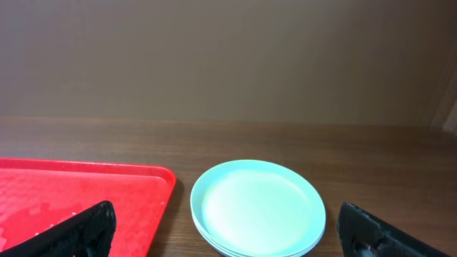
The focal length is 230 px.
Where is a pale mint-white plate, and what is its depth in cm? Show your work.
Position in the image: (258, 208)
Edge pixels: (190, 207), (324, 209)
Apparent size = sqrt((324 - 190)**2 + (209 - 207)**2) = 134 px
True size ~ 17.7 cm
Depth = focal length * true size / apparent size = 230 * 17.7 / 134 = 30.4 cm
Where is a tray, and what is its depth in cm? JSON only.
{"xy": [50, 188], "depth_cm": 37.1}
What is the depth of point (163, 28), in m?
0.53
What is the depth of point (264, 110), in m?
0.61
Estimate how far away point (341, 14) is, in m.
0.50
